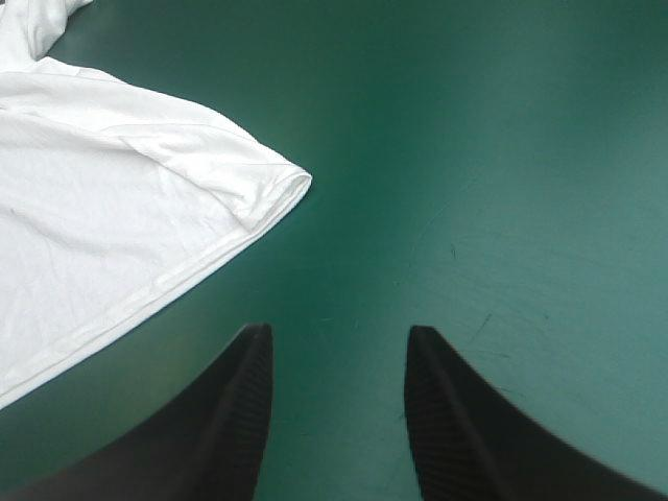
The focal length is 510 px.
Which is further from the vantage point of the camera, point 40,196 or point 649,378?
point 40,196

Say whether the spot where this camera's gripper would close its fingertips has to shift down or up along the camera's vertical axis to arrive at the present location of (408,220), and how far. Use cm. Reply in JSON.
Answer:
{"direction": "up", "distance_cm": 3.6}

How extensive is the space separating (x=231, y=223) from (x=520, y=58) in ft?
0.89

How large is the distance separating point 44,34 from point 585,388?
0.62m

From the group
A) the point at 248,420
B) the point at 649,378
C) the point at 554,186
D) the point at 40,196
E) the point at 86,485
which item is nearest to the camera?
the point at 86,485

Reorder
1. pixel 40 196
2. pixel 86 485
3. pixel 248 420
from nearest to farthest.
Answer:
pixel 86 485, pixel 248 420, pixel 40 196

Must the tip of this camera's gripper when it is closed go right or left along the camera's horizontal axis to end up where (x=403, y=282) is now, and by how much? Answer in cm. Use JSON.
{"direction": "right", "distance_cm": 5.0}

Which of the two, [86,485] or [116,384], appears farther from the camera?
[116,384]

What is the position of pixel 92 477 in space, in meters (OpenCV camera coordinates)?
(-0.029, 0.030, 0.062)

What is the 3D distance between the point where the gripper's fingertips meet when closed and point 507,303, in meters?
0.26

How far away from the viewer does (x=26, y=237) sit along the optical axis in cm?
47.3

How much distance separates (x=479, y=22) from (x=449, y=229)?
19.3 centimetres

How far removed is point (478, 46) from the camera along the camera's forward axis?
1.434ft

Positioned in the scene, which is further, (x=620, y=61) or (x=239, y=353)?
(x=620, y=61)

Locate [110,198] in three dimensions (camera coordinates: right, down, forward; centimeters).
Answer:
(-20.1, -2.4, 46.6)

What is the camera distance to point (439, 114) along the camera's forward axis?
0.42 m

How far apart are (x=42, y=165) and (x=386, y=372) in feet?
1.26

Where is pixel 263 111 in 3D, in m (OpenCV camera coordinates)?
(-0.063, -0.104, 0.466)

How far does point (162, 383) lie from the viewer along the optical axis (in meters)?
0.39

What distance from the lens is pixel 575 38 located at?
1.371ft

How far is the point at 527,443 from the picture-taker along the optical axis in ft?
0.24

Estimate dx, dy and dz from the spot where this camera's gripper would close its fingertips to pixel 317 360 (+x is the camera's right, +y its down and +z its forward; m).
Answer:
(-0.012, 0.064, 0.244)

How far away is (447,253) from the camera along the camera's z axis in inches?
14.74

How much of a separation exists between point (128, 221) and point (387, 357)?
0.836 feet

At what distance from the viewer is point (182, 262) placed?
42.4 cm

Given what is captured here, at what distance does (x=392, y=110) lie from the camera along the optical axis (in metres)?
0.43

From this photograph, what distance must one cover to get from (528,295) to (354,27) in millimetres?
287
